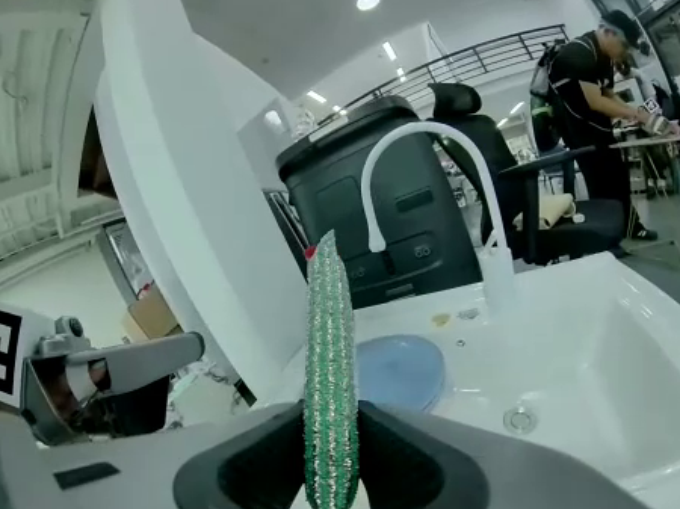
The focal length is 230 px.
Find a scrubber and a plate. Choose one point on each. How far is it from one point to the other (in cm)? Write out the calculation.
Scrubber: pixel (331, 384), depth ≈ 9.4 cm
Plate: pixel (392, 370), depth ≈ 39.3 cm
Gap in the image plane ≈ 15.3 cm
Depth gap = 39.3 - 9.4 = 29.9 cm
Distance = √(gap in the image plane² + depth gap²) = √(15.3² + 29.9²) = 33.6 cm
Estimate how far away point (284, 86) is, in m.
4.150
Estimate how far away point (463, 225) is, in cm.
67.5
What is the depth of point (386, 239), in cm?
72.3
